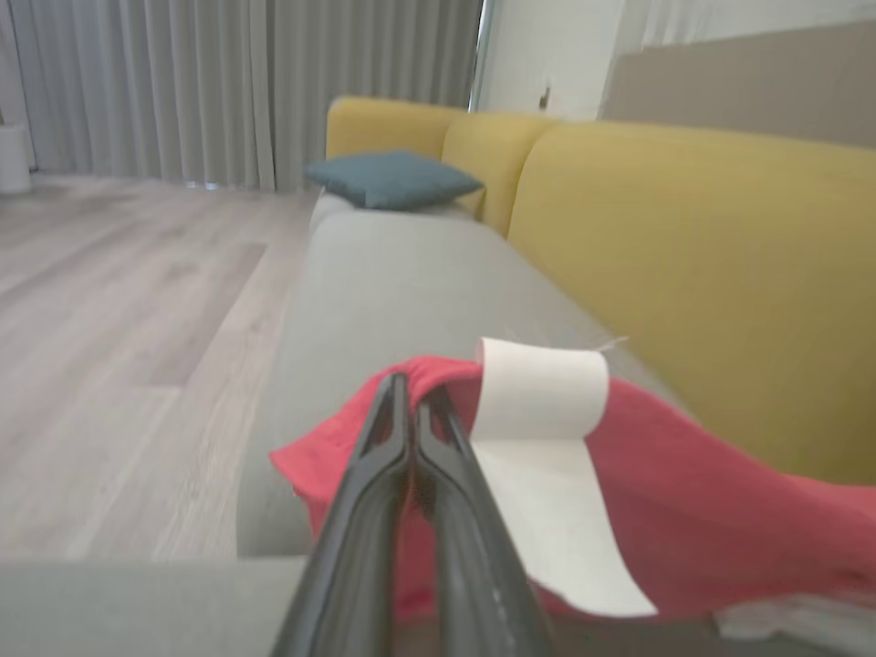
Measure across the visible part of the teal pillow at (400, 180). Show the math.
Actual span ≈ 59.2 cm
Edge pixels: (310, 180), (477, 180)
Span in the image = 477 − 310 = 167 px
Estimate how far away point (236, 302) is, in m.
1.53
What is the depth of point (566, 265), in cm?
103.2
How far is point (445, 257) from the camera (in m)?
0.98
